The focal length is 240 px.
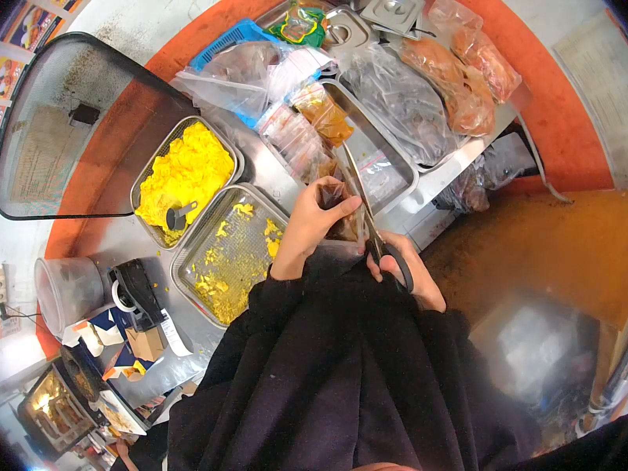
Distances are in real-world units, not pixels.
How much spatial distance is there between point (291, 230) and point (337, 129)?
30.4 centimetres

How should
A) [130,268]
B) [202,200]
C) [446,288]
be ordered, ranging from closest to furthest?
[202,200], [130,268], [446,288]

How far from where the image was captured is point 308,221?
0.925 feet

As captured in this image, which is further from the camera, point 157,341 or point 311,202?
point 157,341

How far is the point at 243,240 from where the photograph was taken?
1.755ft

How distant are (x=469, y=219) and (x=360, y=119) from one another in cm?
102.3

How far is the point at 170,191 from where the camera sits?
1.516 ft

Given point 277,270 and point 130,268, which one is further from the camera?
point 130,268

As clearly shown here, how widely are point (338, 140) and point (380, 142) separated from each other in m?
0.093

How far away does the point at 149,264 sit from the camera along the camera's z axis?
1.897 ft

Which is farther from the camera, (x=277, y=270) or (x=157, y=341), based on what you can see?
(x=157, y=341)

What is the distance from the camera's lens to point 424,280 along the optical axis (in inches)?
11.15

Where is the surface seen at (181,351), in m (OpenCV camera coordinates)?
(-0.391, 0.347, 0.580)

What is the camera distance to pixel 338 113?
18.68 inches

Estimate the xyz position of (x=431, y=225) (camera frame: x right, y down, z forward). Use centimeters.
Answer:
(69.5, -5.3, 131.5)

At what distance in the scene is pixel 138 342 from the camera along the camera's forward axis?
1.723ft

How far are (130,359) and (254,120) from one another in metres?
0.797

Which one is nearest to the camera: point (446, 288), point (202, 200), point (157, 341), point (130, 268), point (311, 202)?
point (311, 202)

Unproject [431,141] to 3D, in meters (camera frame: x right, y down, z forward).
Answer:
(0.237, -0.187, 0.421)

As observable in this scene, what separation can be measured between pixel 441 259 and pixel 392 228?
1.072 ft

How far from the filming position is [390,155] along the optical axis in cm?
47.9

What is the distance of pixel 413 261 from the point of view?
0.283 meters

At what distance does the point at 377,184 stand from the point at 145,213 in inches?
21.66
